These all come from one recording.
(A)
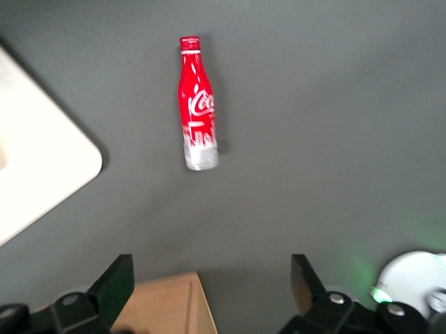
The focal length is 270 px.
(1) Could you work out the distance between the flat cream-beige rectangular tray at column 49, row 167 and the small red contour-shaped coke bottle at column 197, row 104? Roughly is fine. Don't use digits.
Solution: twenty-seven centimetres
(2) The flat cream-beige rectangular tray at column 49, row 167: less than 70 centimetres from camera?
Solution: yes
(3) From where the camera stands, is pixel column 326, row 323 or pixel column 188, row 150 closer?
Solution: pixel column 326, row 323
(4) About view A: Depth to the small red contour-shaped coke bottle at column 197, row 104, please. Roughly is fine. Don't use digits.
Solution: thirty-seven centimetres
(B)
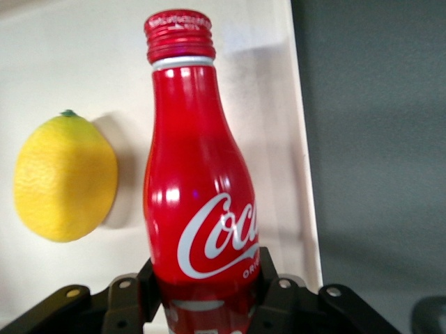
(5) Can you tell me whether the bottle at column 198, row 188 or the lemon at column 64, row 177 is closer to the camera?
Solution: the bottle
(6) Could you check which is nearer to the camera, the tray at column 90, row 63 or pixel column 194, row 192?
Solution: pixel column 194, row 192
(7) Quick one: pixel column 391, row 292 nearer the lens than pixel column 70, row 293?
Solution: no
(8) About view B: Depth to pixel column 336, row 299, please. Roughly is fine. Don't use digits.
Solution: nine centimetres
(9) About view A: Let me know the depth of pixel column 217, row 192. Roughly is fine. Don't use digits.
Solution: forty-eight centimetres
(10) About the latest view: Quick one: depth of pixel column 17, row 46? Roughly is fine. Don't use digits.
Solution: twenty-one centimetres
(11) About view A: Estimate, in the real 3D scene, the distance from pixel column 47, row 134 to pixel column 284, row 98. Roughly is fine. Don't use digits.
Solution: thirty-seven centimetres
